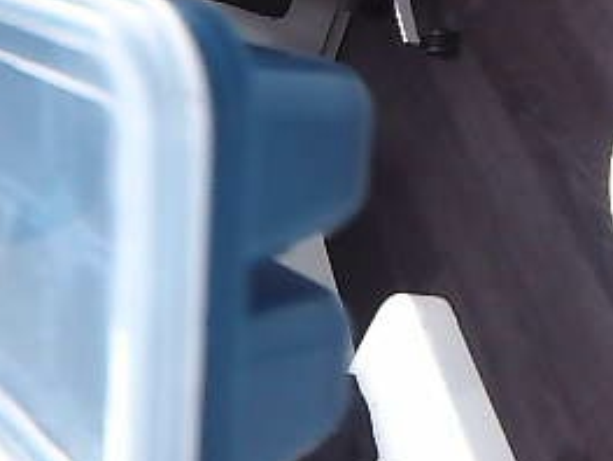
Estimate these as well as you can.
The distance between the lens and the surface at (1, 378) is 15.3 cm.
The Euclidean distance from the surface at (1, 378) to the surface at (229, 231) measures 6.4 cm.
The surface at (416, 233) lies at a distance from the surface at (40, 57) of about 209.6 cm.
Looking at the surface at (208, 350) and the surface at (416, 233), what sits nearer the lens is the surface at (208, 350).
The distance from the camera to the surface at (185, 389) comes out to 10.9 cm.
